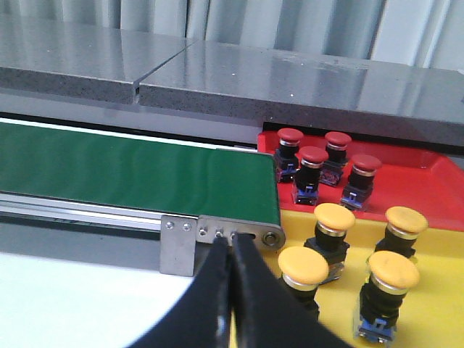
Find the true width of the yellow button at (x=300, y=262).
That'd be about 0.038 m.
